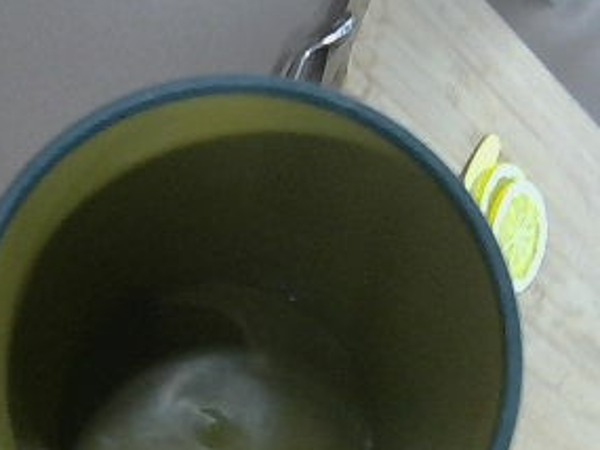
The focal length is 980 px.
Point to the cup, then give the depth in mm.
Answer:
(238, 360), 196 mm

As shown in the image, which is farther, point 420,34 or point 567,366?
point 567,366

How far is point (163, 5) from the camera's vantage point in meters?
0.411

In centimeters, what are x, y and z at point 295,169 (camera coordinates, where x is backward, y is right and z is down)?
(-15.8, -0.1, -0.9)

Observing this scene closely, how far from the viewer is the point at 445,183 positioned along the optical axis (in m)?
0.141

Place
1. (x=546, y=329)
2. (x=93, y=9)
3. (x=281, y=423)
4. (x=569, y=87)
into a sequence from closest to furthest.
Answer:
(x=281, y=423) → (x=93, y=9) → (x=546, y=329) → (x=569, y=87)

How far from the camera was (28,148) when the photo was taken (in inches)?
14.44

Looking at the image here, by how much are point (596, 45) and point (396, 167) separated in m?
0.521

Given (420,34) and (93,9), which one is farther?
(420,34)

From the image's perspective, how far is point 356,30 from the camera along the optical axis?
468 millimetres

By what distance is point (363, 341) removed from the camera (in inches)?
7.36

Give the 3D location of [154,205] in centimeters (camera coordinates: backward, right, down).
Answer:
(-16.5, -2.5, -0.3)

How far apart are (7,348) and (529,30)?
0.491 metres

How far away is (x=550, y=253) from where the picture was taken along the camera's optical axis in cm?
57.1

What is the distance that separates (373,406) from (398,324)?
0.081ft

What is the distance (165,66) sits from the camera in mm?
410

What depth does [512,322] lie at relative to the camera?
0.135m

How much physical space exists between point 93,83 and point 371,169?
0.852 feet
